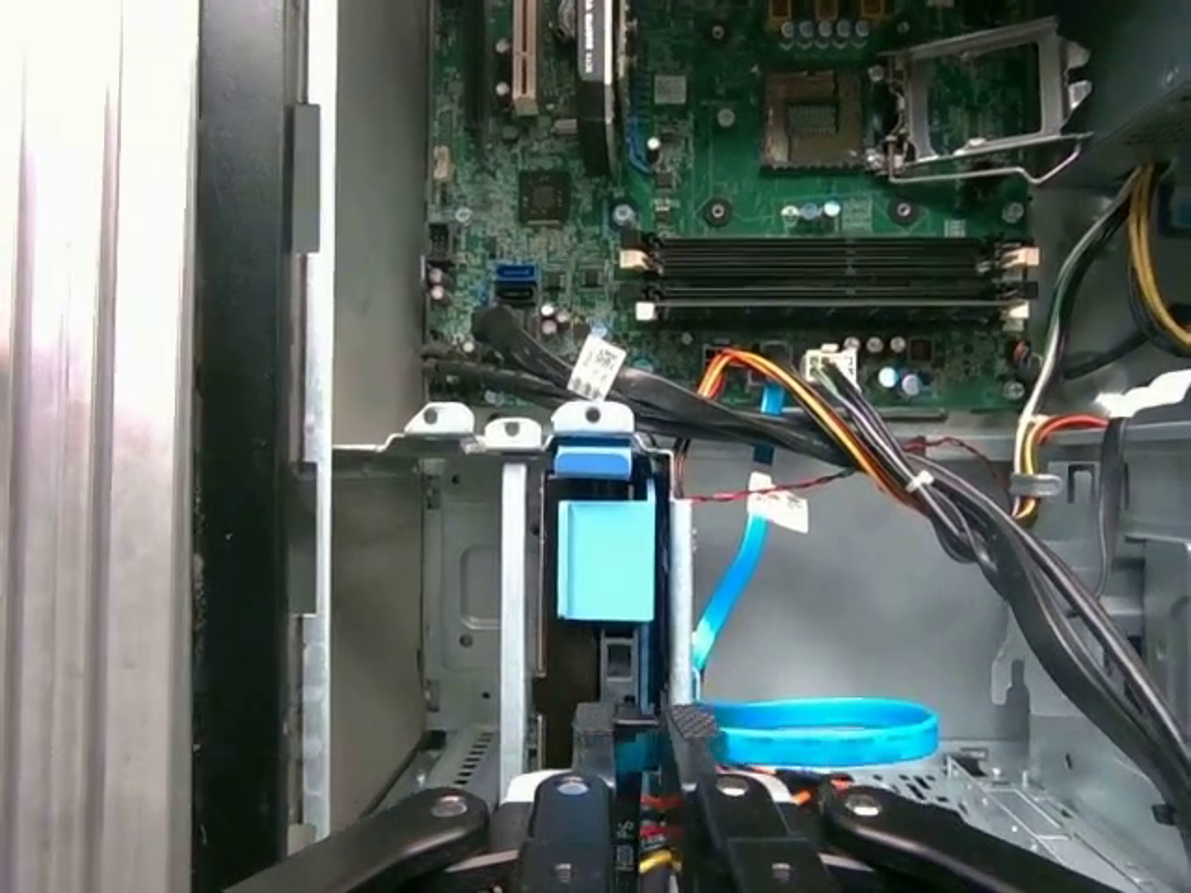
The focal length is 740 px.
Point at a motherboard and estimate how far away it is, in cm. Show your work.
Position in the image: (676, 181)
Edges: (428, 193), (1027, 208)
Size in pixels = √((1027 - 428)² + (208 - 193)²) = 599 px
Real size ≈ 24.5 cm
Distance = focal length × real size / size in pixels = 740 × 24.5 / 599 = 30.3 cm
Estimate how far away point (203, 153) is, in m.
0.152
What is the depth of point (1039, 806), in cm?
27.5
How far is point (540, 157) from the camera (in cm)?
31.0
